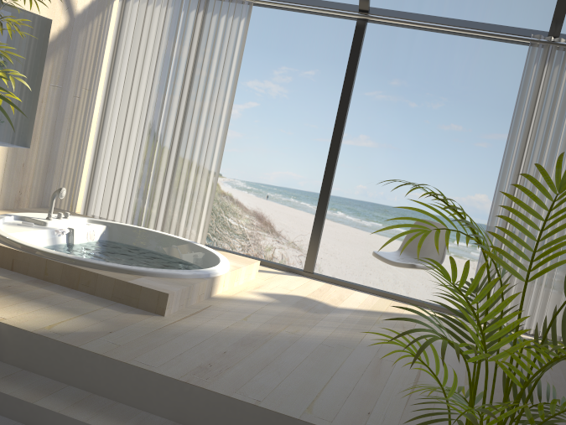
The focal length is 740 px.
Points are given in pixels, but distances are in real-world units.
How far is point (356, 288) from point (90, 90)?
2.72m

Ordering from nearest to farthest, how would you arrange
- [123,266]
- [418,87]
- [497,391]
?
[497,391] < [123,266] < [418,87]

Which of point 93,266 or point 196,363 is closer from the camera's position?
point 196,363

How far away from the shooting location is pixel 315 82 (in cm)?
1584

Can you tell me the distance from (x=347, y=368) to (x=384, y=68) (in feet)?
42.0

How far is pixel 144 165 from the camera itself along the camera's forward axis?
241 inches

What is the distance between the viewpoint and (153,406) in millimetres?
3041

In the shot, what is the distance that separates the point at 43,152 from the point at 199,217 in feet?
4.44

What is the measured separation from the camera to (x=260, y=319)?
427 cm

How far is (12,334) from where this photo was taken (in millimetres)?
3208

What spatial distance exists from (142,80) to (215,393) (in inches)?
147

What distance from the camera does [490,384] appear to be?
398 cm

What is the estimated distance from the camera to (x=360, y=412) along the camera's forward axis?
311 centimetres

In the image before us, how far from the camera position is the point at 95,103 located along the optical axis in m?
6.21

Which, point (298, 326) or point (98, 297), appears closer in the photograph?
point (98, 297)

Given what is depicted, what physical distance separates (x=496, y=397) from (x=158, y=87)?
12.0 feet

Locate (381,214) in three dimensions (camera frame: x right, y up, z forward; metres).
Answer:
(2.08, -0.03, 16.01)

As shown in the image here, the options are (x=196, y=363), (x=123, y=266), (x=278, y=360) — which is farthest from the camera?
(x=123, y=266)

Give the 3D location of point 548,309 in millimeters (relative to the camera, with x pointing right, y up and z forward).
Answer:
(1878, -688, 5412)

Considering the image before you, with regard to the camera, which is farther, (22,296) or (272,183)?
(272,183)

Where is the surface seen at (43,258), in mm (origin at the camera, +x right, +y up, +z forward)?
(-1341, -258, 4079)

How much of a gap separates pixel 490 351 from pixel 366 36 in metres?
14.4

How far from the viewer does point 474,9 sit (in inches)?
606
